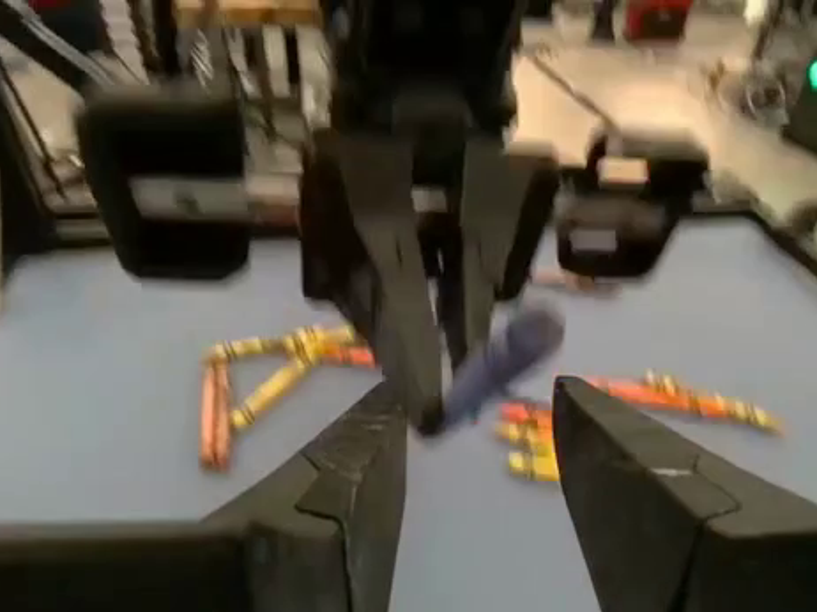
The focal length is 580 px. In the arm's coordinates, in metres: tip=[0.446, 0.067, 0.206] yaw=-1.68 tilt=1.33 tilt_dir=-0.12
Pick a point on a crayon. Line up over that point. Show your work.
Crayon: at (499, 361)
Where the gripper would land: (474, 412)
Gap right in the image ≈ 0.004 m
Gap up in the image ≈ 0.000 m
Image right, in the arm's axes = (cos(yaw), sin(yaw)) = (cos(-1.68), sin(-1.68)) = (-0.109, -0.994)
Image up, in the arm's axes = (-sin(yaw), cos(yaw)) = (0.994, -0.109)
Move = gap right × image right + gap up × image up = 0.004 × (-0.109, -0.994) + 0.000 × (0.994, -0.109) = (0.000, -0.004) m
Goal = tip + move = (0.446, 0.067) + (0.000, -0.004) = (0.446, 0.063) m
Distance to move = √(0.000² + (-0.004)²) = 0.004 m
Lined up before moving (within 0.02 m)? 0.004 < 0.02, so yes
